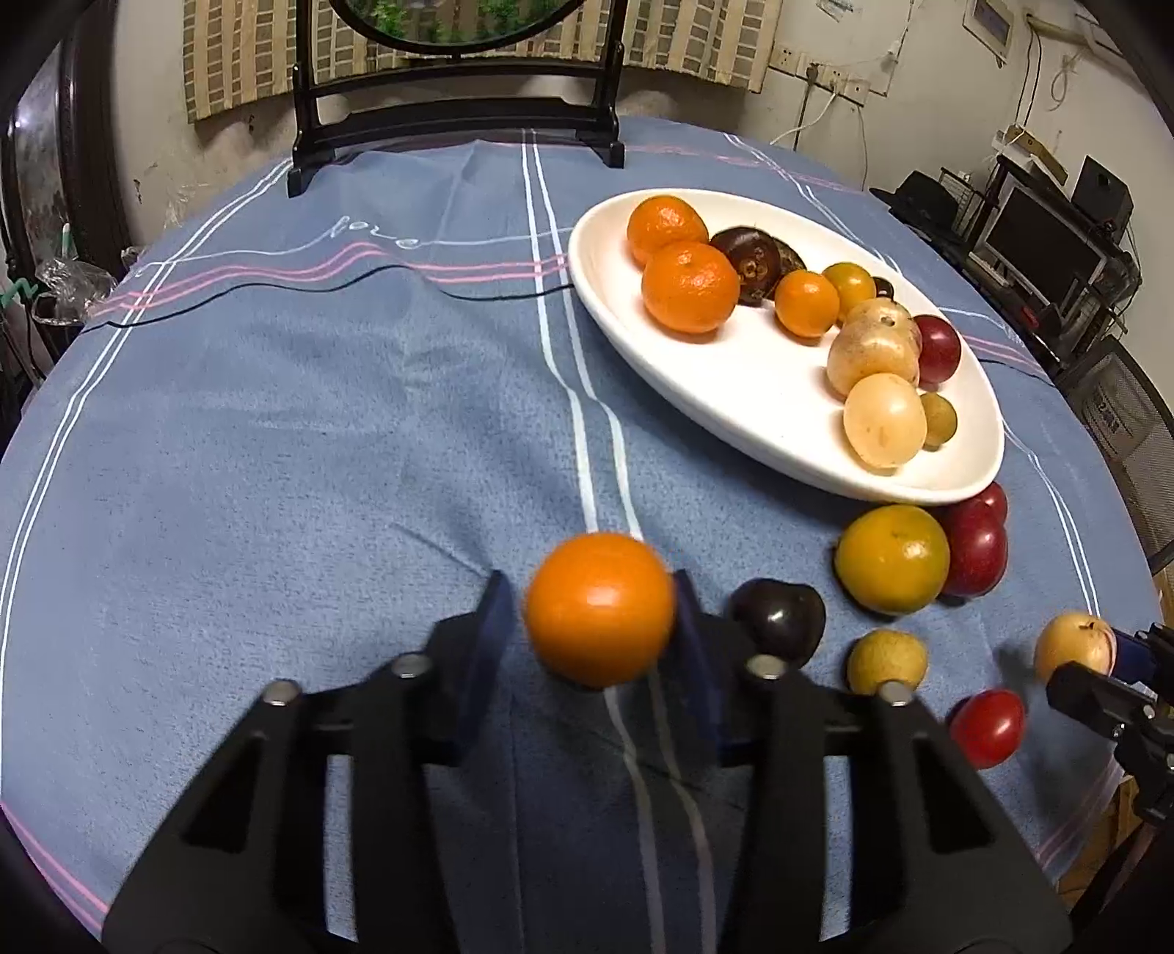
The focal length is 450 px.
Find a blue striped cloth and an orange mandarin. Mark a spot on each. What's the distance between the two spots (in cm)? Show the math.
Blue striped cloth: pixel (294, 441), depth ≈ 14.5 cm
Orange mandarin: pixel (599, 613), depth ≈ 9.5 cm
Gap across the image ≈ 12.1 cm
Depth gap = 14.5 − 9.5 = 5.0 cm
Straight-line distance = √(gap across the image² + depth gap²) = √(12.1² + 5.0²) = 13.1 cm
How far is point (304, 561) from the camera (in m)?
0.119
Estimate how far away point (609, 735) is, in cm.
10.3
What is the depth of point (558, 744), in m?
0.099
